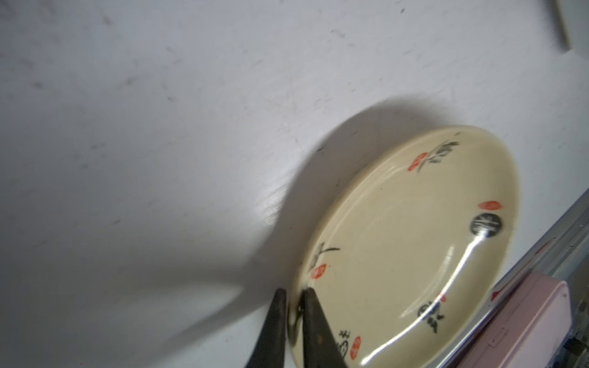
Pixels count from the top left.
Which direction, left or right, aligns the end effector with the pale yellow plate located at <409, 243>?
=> right
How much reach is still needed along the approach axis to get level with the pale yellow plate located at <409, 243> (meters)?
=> 0.030
